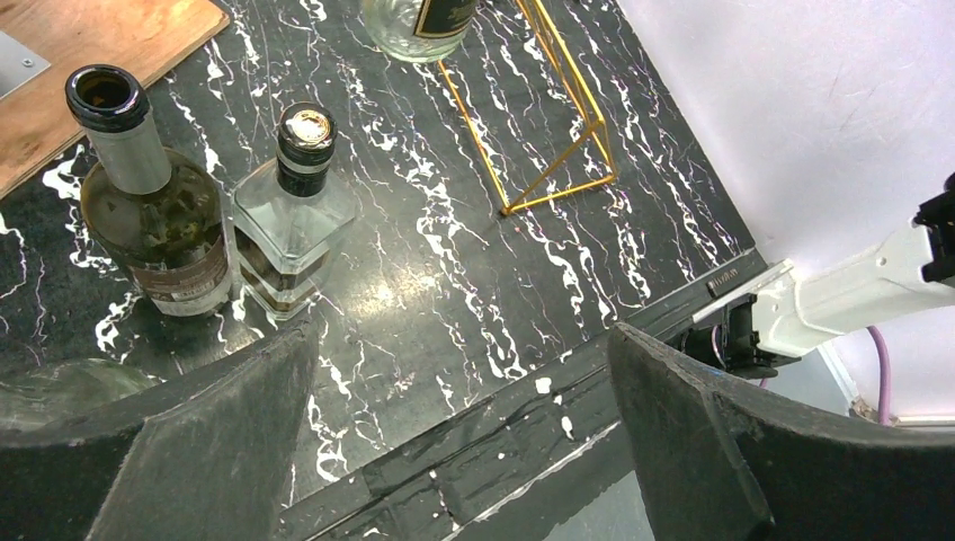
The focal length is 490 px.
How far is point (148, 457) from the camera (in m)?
0.07
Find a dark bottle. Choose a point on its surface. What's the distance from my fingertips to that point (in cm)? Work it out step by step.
Where the fingertips would meet: at (460, 333), depth ≈ 14.9 cm
Dark bottle: at (150, 207), depth ≈ 27.1 cm
Ahead = object depth - fingertip depth = 27.1 - 14.9 = 12.2 cm
Right of the fingertips ≈ -17.6 cm
Down from the fingertips ≈ -5.5 cm
Straight-line distance = √(ahead² + right² + down²) = √(12.2² + (-17.6)² + (-5.5)²) = 22.1 cm
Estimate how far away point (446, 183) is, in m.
0.60
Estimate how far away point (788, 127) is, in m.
0.72
